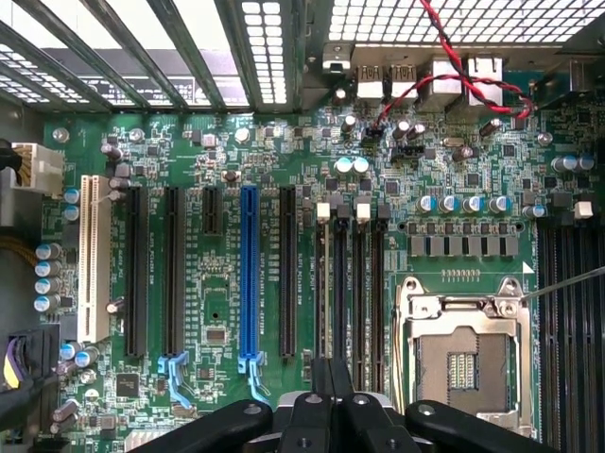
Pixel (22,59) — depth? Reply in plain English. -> Relative to the camera, pixel (22,59) sits at a depth of 15.0 cm.
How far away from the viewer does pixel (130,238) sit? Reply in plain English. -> The camera's distance to pixel (130,238) comes out to 19.8 cm.
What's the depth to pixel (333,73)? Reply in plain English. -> The camera sees pixel (333,73) at a depth of 18.6 cm.
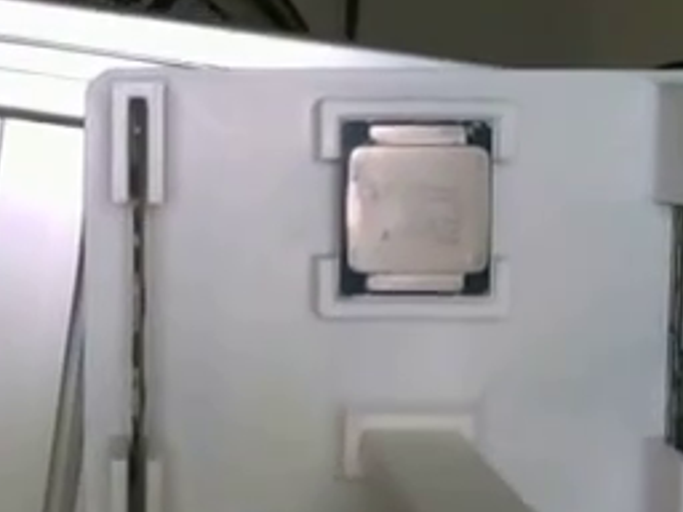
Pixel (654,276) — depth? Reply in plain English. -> Relative to the camera, pixel (654,276) sits at a depth of 34.8 cm.
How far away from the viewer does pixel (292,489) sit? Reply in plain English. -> The camera's distance to pixel (292,489) comes out to 33.4 cm.
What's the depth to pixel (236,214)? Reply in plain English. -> The camera sees pixel (236,214) at a depth of 32.3 cm.
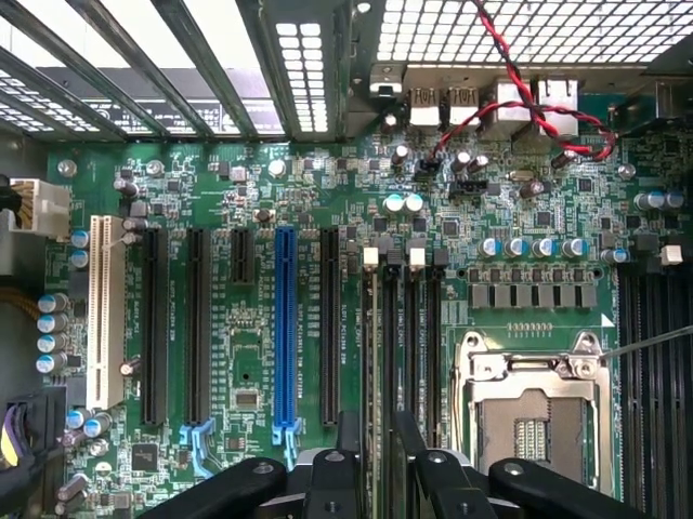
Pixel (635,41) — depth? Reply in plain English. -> Relative to the camera, pixel (635,41) sits at a depth of 15.6 cm.
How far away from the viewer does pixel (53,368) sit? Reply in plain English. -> The camera's distance to pixel (53,368) comes out to 19.2 cm.
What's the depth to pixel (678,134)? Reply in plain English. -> The camera sees pixel (678,134) at a depth of 21.0 cm.
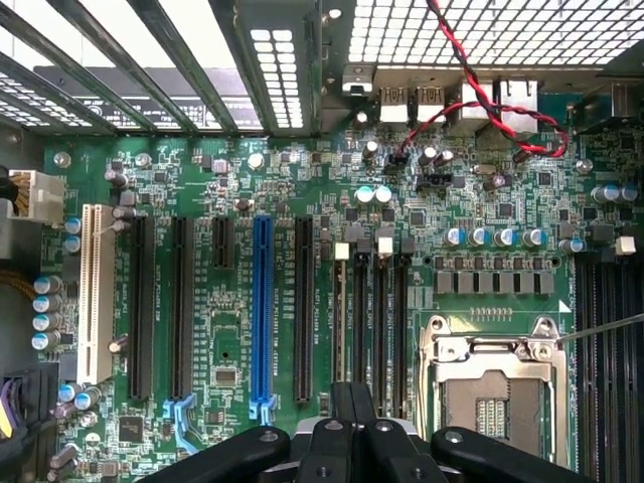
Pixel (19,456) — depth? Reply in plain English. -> Relative to the camera, pixel (19,456) sits at a depth of 14.7 cm.
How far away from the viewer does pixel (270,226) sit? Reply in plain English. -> The camera's distance to pixel (270,226) comes out to 19.5 cm.
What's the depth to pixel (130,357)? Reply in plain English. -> The camera sees pixel (130,357) at a depth of 19.5 cm.
